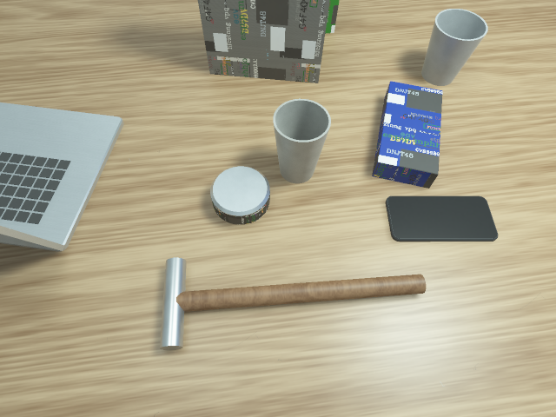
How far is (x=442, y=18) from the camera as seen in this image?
658mm

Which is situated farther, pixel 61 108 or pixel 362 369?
pixel 61 108

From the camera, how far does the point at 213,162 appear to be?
60.9 centimetres

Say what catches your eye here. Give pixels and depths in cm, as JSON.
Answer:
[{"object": "hammer", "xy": [265, 296], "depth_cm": 47.7}, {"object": "can", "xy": [240, 195], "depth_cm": 53.9}, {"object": "phone", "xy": [440, 219], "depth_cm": 55.6}, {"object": "cup", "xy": [301, 128], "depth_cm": 56.7}]

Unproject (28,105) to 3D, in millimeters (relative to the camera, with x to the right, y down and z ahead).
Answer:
(-432, -178, 664)

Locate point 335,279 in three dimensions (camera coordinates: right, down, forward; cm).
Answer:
(7.8, 9.5, 51.6)

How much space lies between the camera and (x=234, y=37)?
2.097ft

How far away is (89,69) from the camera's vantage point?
712mm

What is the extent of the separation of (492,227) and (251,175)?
353mm

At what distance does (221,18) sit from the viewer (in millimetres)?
612

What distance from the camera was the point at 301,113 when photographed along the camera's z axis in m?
0.545

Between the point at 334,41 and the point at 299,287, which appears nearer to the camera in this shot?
the point at 299,287

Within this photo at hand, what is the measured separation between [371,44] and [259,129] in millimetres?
313

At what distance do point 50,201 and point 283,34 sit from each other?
44.0 cm

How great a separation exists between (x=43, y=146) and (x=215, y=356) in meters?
0.428

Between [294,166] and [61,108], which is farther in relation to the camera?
[61,108]

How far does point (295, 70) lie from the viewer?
0.684 m

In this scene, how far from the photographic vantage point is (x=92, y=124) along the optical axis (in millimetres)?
629
